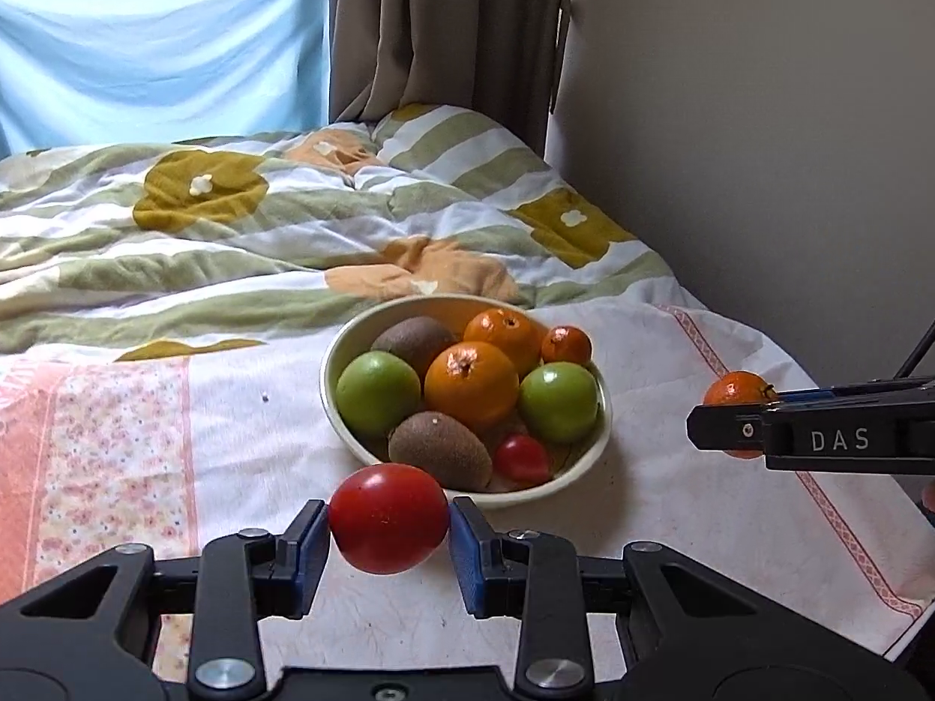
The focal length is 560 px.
Before the grasp: does the red tomato fit within a 1.6 cm grip aperture? (Y/N)
Answer:
N
Determine the distance from the cream bowl at [591, 453] to the red tomato at [388, 516].
Answer:
23.0 cm
Depth reading at the cream bowl?
Answer:
32.9 cm
Checking: how far is the rumpled flowered duvet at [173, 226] from my camera right now?
Answer:
87.4 cm
Give the depth of the red tomato relative to the camera.
Answer:
13.6 cm
